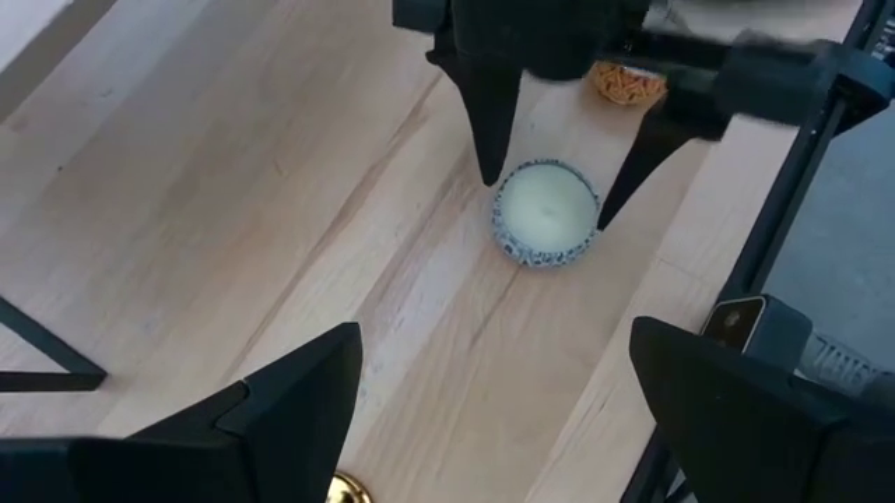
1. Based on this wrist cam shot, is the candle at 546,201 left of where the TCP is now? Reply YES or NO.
NO
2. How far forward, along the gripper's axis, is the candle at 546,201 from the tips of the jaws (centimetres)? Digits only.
16.4
